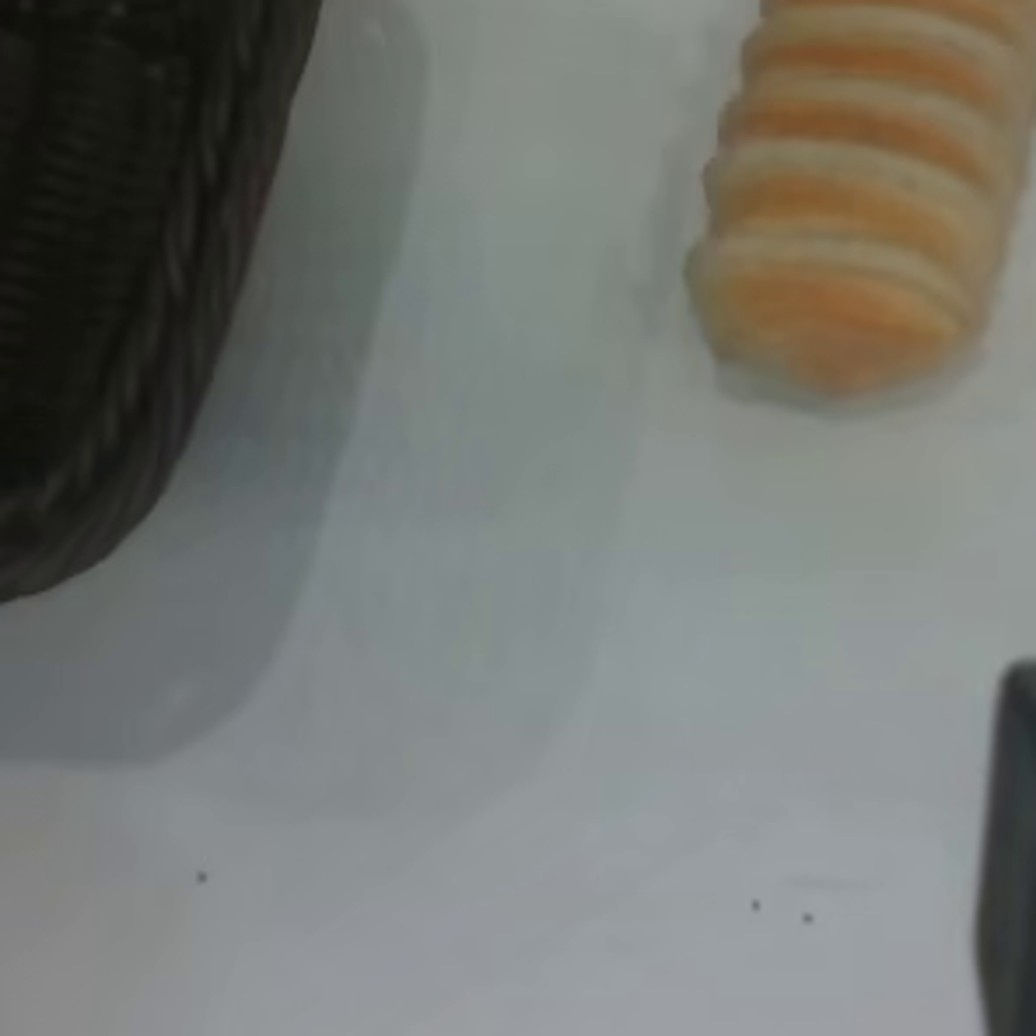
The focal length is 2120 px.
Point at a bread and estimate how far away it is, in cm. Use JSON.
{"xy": [862, 183], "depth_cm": 43.1}
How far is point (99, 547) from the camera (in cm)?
35.8
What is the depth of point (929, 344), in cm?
42.4
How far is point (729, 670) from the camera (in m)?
0.425
